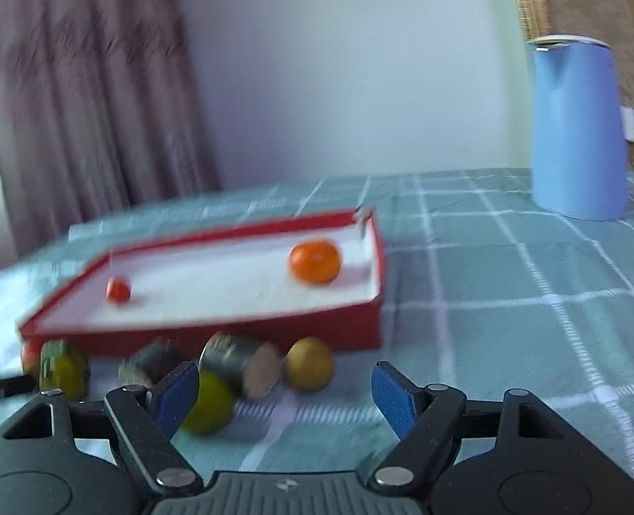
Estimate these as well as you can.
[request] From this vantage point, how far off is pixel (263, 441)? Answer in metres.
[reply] Roughly 0.165 metres.
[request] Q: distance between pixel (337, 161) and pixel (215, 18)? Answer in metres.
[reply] Roughly 0.756 metres.
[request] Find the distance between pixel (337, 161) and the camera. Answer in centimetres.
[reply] Roughly 125.0 centimetres.
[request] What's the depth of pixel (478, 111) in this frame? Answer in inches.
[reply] Roughly 38.1 inches.
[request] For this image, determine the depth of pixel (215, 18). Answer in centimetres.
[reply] Roughly 118.5 centimetres.
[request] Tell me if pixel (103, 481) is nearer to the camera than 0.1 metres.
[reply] Yes.
